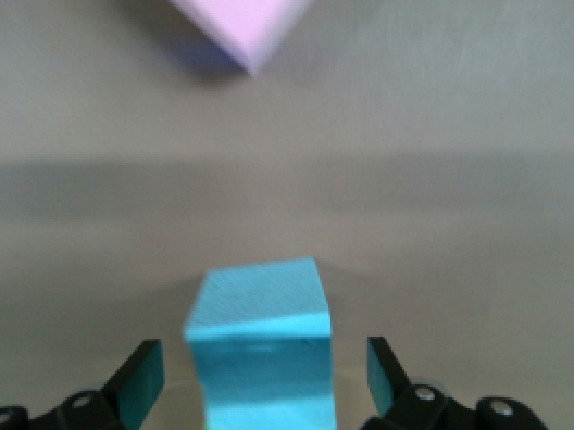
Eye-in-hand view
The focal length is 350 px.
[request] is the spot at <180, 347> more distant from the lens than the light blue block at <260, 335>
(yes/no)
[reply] Yes.
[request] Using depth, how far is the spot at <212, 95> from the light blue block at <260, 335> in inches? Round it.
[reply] About 4 in.
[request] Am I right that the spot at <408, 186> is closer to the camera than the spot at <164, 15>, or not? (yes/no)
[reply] No.
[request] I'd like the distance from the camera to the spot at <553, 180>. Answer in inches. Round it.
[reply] About 7 in.
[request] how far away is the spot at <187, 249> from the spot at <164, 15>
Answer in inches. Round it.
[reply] About 4 in.
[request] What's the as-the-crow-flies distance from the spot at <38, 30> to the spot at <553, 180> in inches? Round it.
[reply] About 10 in.
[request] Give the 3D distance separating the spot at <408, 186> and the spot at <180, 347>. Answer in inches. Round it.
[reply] About 6 in.
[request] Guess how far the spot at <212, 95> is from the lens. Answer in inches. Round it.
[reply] About 6 in.
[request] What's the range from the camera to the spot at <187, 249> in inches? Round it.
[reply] About 7 in.
